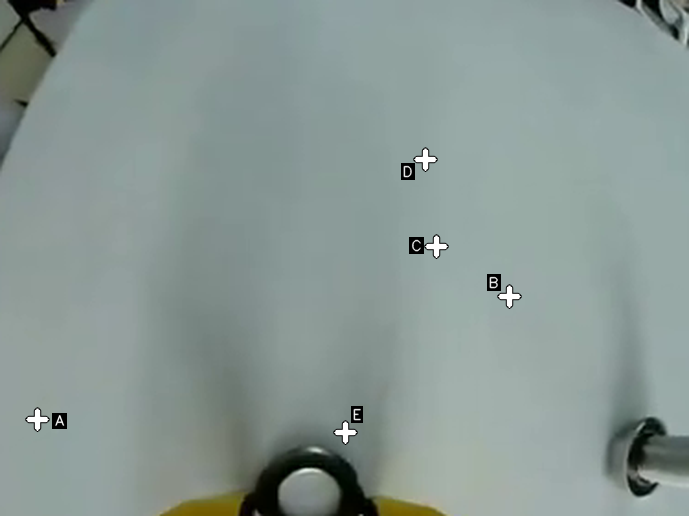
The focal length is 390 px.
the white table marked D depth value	15.5 cm
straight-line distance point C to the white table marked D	3.9 cm
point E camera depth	11.4 cm
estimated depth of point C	14.0 cm
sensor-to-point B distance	13.7 cm
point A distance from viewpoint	10.0 cm
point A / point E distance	11.3 cm
